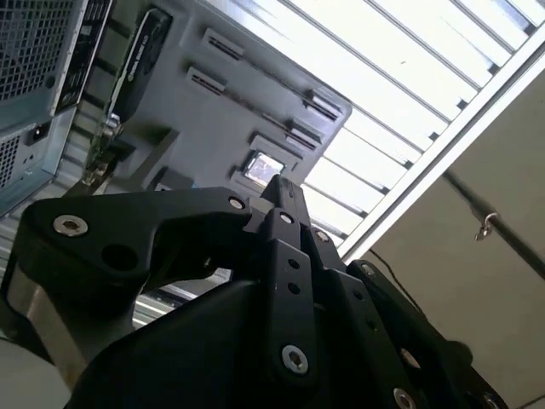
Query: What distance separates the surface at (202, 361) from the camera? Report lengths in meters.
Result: Somewhere near 0.062 m.
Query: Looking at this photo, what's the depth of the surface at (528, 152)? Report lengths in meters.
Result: Maybe 1.033 m.
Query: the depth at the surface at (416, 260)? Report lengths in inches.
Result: I'd say 57.1 in.
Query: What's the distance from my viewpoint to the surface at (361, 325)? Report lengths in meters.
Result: 0.079 m.
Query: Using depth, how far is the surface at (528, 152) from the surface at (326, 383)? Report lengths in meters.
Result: About 1.257 m apart.
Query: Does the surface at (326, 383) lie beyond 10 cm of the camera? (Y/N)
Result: N
